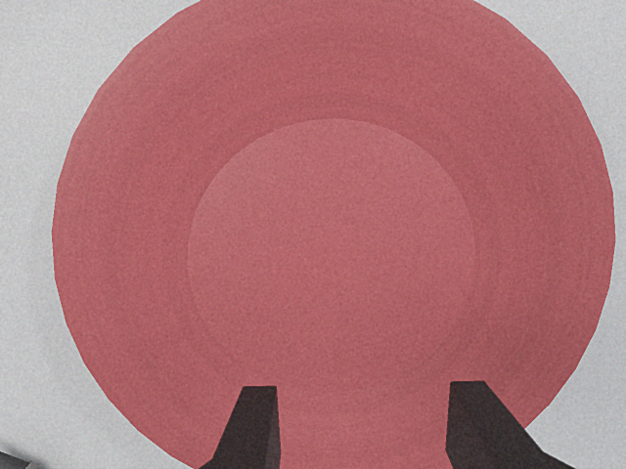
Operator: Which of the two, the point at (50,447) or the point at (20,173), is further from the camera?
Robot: point at (50,447)
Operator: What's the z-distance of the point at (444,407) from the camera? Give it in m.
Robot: 0.189
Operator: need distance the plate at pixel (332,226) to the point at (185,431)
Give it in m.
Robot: 0.124
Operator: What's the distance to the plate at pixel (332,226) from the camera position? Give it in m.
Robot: 0.174
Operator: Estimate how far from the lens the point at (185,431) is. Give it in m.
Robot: 0.184
